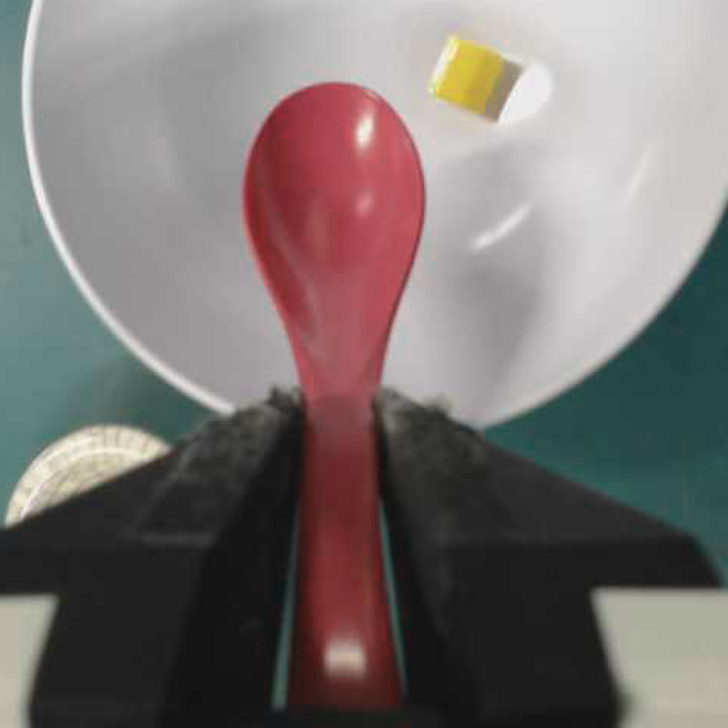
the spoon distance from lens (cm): 18
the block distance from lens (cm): 26
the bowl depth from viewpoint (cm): 24
